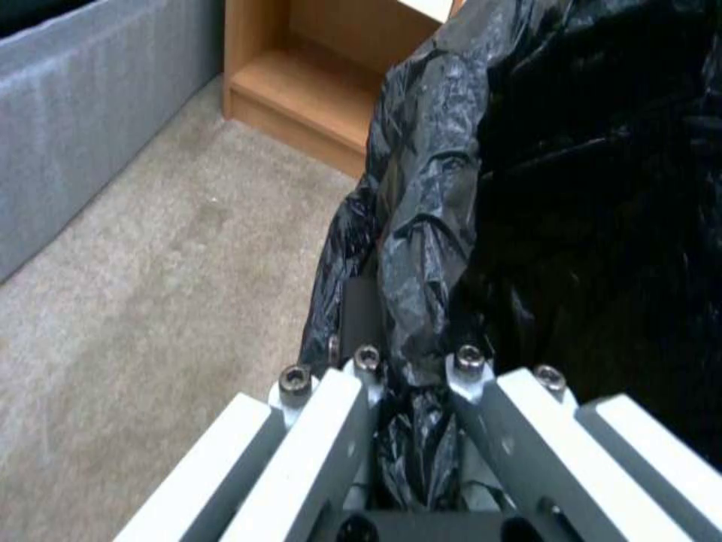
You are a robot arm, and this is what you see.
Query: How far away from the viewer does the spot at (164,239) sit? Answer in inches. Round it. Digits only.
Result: 22
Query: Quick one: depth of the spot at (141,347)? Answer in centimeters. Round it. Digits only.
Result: 45
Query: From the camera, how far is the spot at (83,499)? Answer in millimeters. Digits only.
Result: 355
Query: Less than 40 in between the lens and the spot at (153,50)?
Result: Yes.
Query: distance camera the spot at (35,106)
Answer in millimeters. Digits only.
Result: 416
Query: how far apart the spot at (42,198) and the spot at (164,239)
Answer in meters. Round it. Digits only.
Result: 0.14
